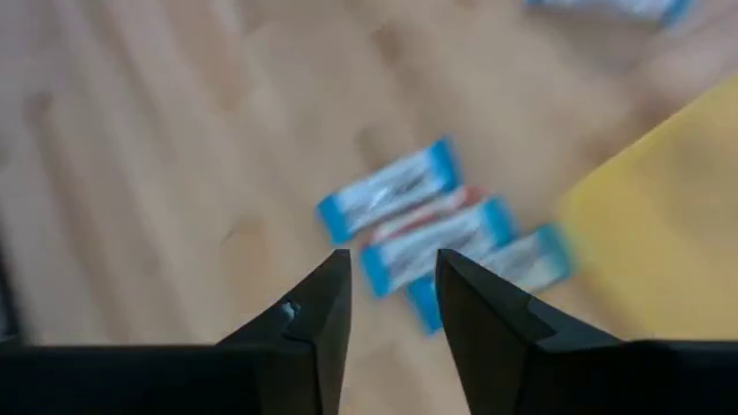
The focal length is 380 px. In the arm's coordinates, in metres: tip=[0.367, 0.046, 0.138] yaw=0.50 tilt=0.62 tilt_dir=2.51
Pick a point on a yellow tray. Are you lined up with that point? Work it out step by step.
Yellow tray: pixel (649, 211)
Spot straight below the gripper: (448, 275)
Offset right in the picture ~ 0.119 m
Offset up in the picture ~ 0.036 m
Picture right, in the arm's axes = (cos(yaw), sin(yaw)) = (cos(0.50), sin(0.50)) = (0.878, 0.479)
Picture up, in the arm's axes = (-sin(yaw), cos(yaw)) = (-0.479, 0.878)
Move = offset right * picture right + offset up * picture up = 0.119 * (0.878, 0.479) + 0.036 * (-0.479, 0.878) = (0.087, 0.089) m
Target = tip + move = (0.367, 0.046) + (0.087, 0.089) = (0.454, 0.135) m
Distance to move = sqrt(0.087**2 + 0.089**2) = 0.124 m
Lined up (within 0.02 m)? 0.124 >= 0.02, so no
